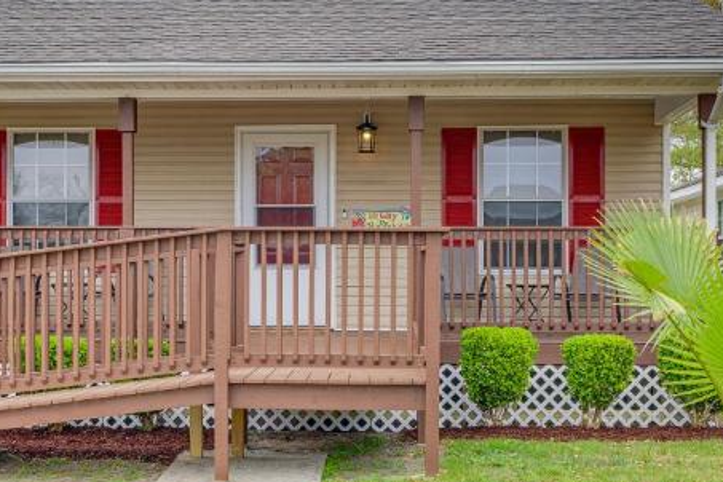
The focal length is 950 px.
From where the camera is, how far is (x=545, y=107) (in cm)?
1084

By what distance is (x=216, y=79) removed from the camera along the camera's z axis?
29.7ft

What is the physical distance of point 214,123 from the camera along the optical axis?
10755 millimetres

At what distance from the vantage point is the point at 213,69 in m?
8.93

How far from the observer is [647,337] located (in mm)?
8834

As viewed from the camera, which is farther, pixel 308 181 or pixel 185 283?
pixel 308 181

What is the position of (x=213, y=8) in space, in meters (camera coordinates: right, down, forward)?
(-1.76, -2.73, 11.22)

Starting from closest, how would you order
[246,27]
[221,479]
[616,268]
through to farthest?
1. [616,268]
2. [221,479]
3. [246,27]

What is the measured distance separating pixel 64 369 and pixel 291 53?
4.20 m

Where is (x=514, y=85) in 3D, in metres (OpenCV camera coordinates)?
(1.44, -1.49, 9.49)

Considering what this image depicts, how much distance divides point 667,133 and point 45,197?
22.8 feet

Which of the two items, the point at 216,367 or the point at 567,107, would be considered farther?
the point at 567,107

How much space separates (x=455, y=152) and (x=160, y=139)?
3.33 metres

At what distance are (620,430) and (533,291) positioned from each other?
56.6 inches

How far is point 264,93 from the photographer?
9.36 metres

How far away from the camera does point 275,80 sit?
914 centimetres

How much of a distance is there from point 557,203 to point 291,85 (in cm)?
338

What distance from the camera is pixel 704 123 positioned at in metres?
9.58

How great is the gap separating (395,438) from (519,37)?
4.41m

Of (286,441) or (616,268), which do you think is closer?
(616,268)

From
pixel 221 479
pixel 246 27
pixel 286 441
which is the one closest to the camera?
pixel 221 479

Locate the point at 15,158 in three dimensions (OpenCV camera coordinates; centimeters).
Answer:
(-395, -94, 1054)

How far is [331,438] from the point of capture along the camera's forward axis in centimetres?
794
